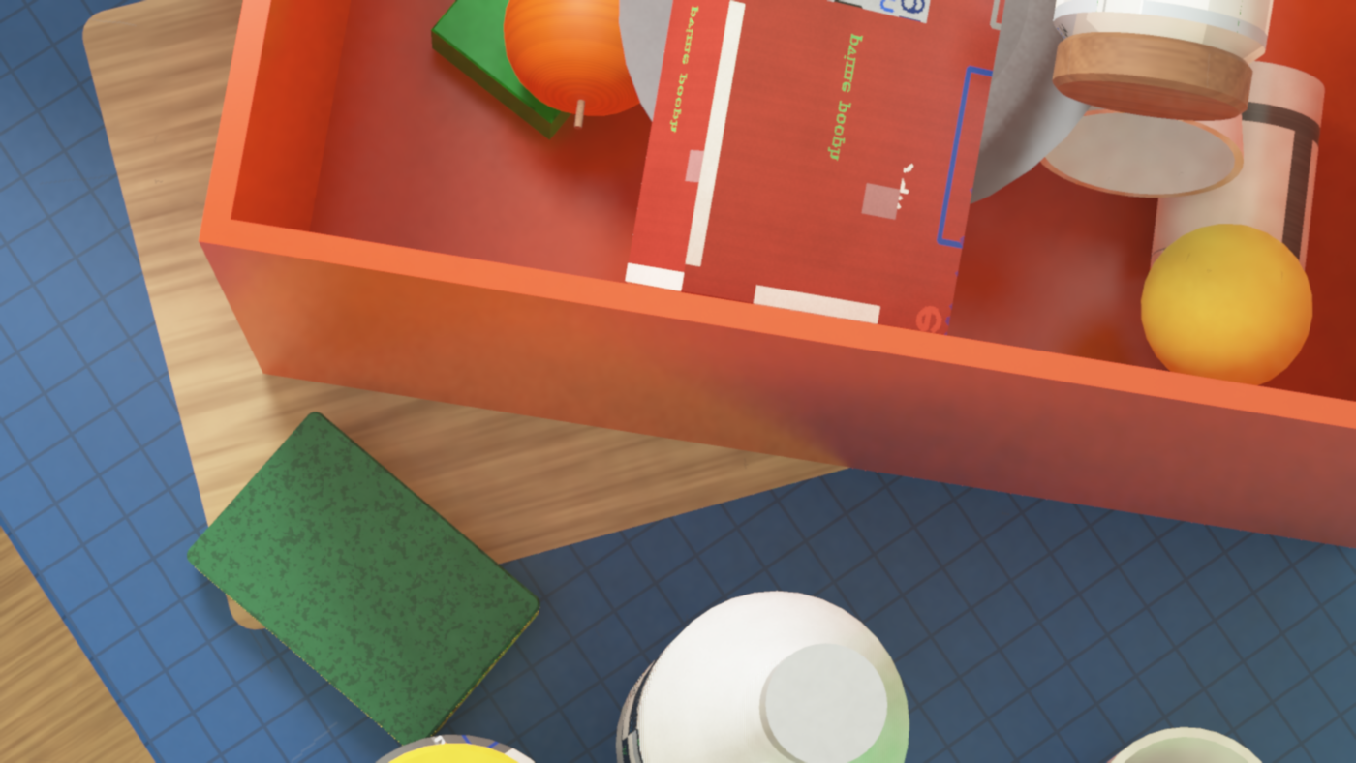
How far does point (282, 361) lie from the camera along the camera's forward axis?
0.94 m

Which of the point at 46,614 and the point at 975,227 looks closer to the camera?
the point at 975,227

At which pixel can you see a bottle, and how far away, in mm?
(763,699), 674 mm

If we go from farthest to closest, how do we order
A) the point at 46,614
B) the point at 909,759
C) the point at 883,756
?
the point at 46,614
the point at 909,759
the point at 883,756

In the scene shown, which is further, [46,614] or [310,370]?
[46,614]

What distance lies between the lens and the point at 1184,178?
95.6 centimetres

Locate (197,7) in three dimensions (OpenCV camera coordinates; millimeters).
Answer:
(-176, -137, 996)

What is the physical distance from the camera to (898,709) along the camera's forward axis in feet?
2.54

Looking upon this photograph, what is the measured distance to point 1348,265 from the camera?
100.6 centimetres

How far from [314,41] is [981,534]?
0.973 ft

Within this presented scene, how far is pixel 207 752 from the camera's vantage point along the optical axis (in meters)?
0.95

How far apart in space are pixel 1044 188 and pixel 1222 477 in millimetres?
161

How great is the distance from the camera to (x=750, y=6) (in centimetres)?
79.6

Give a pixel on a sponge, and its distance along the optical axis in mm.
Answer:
(364, 581), 939 mm

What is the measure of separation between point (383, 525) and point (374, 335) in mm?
102

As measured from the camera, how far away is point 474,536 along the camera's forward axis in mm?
971

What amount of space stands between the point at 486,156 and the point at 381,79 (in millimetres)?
48

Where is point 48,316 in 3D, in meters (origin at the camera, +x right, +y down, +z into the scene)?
(-0.225, -0.023, 0.974)

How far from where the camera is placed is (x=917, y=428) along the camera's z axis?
882mm
